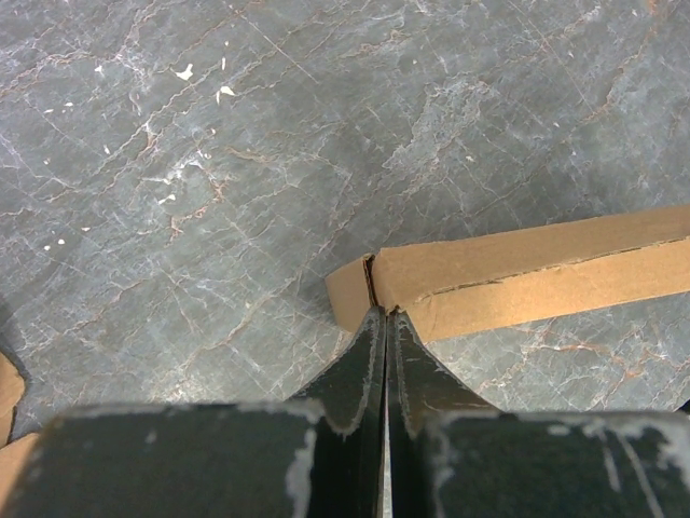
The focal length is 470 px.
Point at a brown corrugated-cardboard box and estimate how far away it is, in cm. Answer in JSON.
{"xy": [492, 281], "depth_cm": 15.2}
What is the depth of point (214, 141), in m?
0.274
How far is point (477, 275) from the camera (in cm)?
15.2
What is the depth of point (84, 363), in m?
0.245
